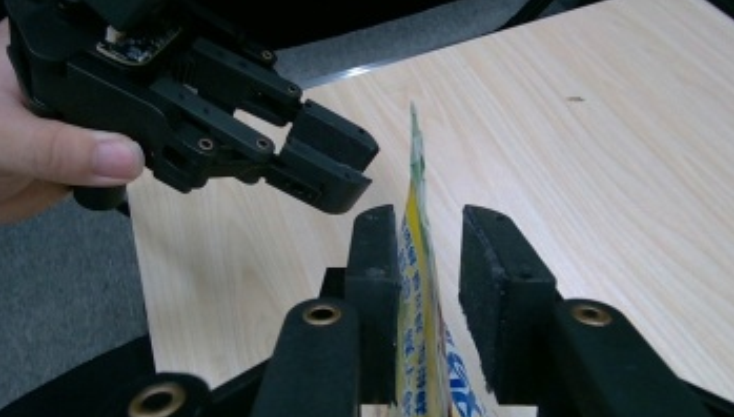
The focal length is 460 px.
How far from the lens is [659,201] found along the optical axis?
13.22 inches

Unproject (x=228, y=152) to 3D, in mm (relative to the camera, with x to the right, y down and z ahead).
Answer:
(-52, -21, 176)

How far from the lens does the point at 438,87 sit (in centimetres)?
41.1

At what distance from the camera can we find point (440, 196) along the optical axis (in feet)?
1.14

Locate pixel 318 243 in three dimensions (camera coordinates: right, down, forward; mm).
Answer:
(-34, 25, 330)

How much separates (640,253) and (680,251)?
2.9cm

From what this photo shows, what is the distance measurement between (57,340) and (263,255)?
0.84 m

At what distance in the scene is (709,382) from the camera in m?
0.27

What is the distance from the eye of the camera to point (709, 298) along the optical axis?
11.54 inches

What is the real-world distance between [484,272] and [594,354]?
1.03 inches

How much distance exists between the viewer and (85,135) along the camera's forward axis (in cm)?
16.5

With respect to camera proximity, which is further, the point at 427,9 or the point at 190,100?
the point at 427,9

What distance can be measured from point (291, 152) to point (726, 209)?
1.098 feet

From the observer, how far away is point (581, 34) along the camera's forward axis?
44.2 centimetres

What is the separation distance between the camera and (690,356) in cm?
27.4

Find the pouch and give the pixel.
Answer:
[421,279]

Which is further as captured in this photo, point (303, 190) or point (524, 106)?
point (524, 106)

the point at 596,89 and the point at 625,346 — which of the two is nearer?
the point at 625,346
